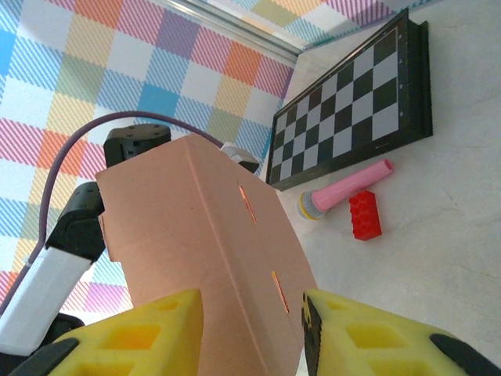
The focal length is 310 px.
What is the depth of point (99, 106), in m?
0.711
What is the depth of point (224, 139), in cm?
82.8
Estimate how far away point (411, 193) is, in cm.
38.6
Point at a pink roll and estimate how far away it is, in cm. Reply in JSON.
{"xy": [326, 197], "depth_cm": 48.5}
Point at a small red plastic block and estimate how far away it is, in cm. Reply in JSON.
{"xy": [364, 215], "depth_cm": 42.0}
